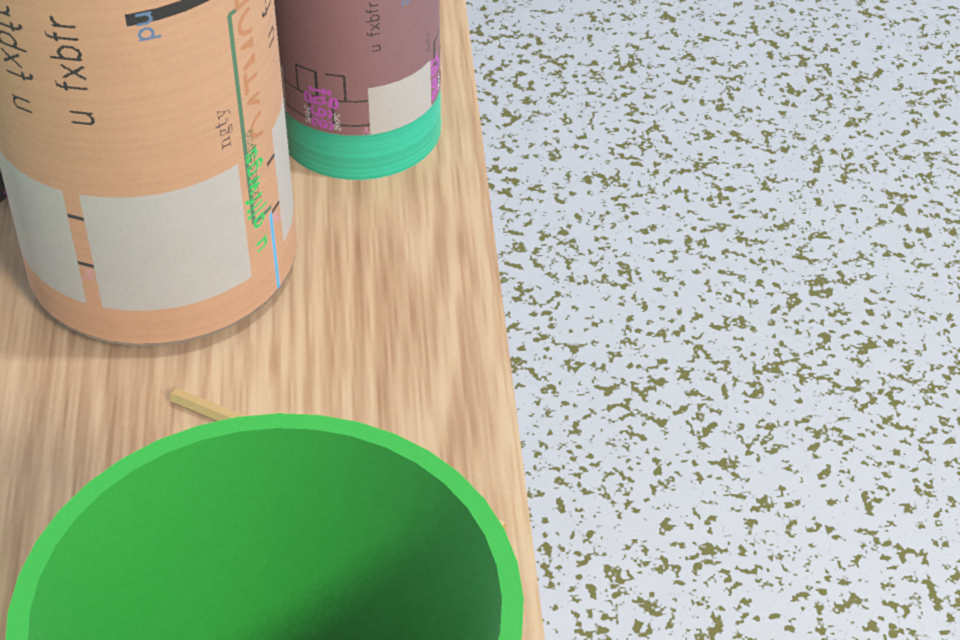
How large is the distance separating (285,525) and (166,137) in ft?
0.408

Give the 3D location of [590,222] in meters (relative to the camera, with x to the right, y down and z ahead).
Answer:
(0.108, -0.095, 1.749)

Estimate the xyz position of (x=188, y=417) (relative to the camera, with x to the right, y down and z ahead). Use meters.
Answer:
(-0.066, 0.022, 0.408)

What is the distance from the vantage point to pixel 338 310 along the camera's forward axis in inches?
17.02

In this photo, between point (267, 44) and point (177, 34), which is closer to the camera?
point (177, 34)

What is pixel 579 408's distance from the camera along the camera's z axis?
5.172 feet

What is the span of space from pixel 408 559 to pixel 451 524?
17 millimetres

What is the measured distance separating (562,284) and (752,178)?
24.8cm

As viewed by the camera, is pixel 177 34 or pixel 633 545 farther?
pixel 633 545

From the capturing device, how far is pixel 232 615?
291 mm

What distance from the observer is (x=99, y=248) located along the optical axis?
0.397m

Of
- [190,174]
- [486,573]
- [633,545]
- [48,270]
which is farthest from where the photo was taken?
[633,545]

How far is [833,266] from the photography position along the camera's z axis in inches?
67.12

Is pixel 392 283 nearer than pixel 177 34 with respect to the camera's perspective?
No

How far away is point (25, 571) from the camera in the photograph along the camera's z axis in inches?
9.80

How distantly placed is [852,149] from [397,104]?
1.437m

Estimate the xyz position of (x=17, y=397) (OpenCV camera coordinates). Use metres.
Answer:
(-0.107, 0.018, 0.412)

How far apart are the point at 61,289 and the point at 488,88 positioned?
59.37 inches

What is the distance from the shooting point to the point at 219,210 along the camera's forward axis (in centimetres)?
39.7

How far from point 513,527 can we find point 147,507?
132mm

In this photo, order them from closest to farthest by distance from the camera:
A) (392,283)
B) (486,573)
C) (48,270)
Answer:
(486,573) → (48,270) → (392,283)

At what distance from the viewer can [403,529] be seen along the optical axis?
0.897 feet

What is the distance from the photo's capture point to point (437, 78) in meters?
0.463
